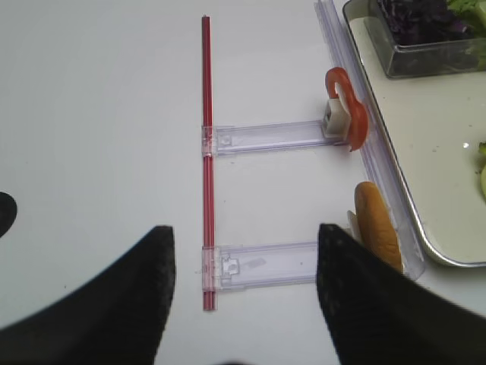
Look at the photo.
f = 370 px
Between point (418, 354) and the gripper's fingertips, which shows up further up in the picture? The gripper's fingertips are further up in the picture.
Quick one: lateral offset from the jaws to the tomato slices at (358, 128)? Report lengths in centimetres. Roughly 11 cm to the right.
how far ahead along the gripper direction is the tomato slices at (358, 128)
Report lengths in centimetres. Something like 23 cm.
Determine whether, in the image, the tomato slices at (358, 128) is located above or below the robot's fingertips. In the image, the tomato slices at (358, 128) is above the robot's fingertips.
